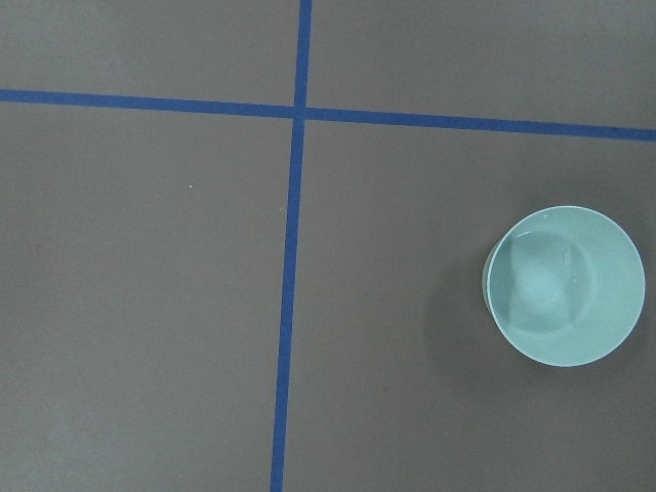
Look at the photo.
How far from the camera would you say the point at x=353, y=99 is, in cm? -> 39.8
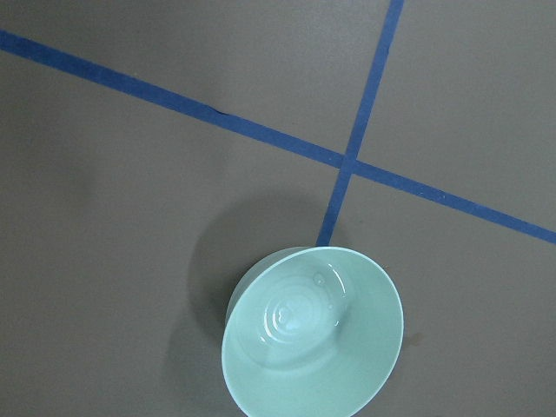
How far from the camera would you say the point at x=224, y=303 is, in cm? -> 26.9
